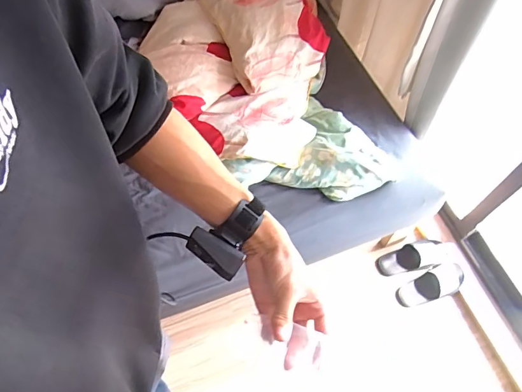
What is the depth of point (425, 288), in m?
1.515
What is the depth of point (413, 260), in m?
1.554
